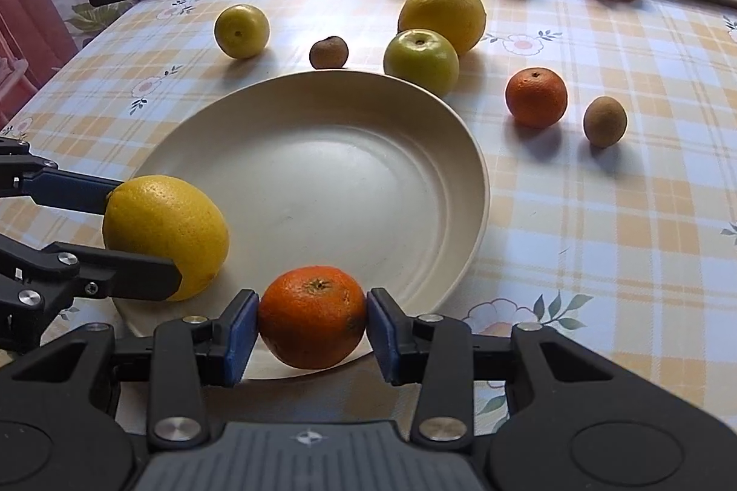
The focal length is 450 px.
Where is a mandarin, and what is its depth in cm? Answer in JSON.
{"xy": [312, 315], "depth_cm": 11.2}
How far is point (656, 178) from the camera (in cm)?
18.9
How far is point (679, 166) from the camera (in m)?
0.188
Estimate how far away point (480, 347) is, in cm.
8.6
